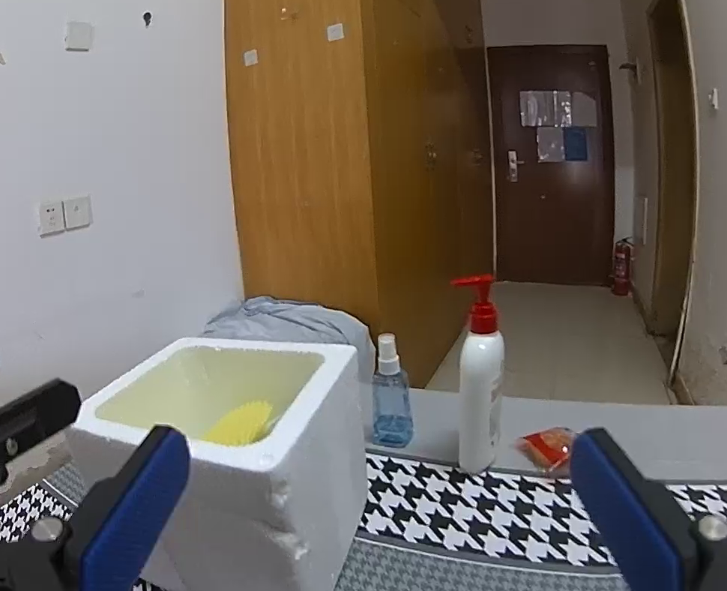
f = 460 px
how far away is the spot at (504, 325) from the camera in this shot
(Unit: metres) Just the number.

2.922

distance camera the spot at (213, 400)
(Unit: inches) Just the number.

16.3

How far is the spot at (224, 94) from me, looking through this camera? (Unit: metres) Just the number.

1.609

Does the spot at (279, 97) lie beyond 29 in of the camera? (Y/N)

Y

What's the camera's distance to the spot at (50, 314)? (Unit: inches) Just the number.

41.4

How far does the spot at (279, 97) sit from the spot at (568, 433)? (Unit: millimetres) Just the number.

1492

